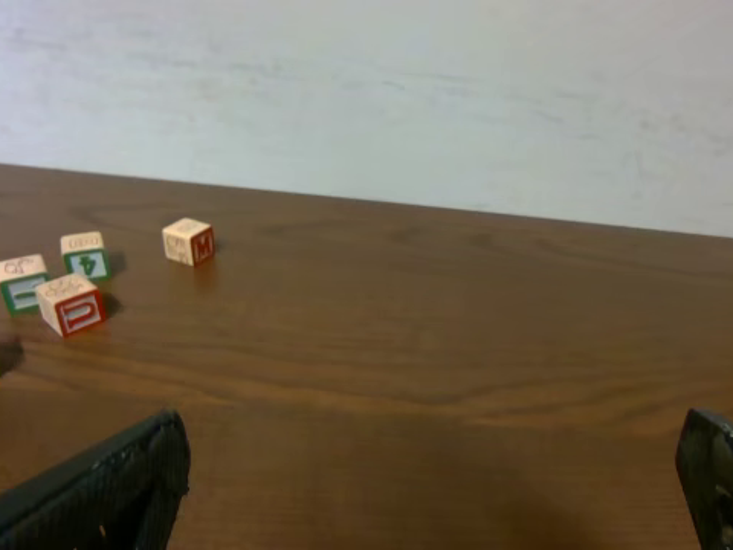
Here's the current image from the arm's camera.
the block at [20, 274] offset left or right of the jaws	Left: 299 millimeters.
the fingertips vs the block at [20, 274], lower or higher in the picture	Lower.
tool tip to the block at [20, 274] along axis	254 millimeters.
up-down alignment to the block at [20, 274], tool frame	Down: 79 millimeters.
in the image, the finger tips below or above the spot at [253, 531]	Above.
